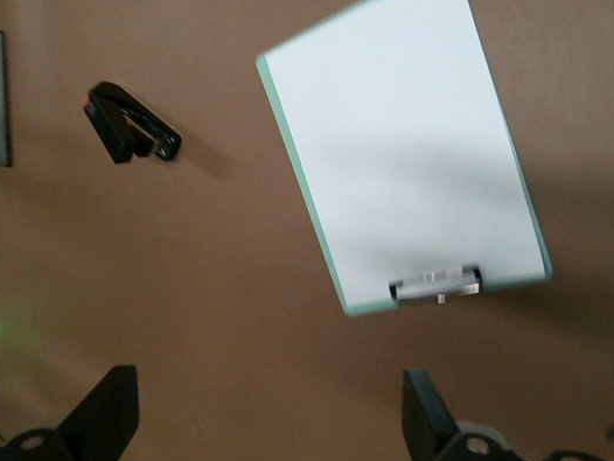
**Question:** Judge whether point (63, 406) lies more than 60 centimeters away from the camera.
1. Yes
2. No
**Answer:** 1.

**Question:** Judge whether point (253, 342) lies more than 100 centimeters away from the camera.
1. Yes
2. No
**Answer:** 2.

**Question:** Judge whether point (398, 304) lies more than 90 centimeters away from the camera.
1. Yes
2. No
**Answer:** 2.

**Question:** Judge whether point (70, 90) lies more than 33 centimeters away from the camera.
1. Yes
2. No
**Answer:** 1.

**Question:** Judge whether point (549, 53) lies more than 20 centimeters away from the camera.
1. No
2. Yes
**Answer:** 2.

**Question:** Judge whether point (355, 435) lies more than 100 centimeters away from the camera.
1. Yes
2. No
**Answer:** 2.

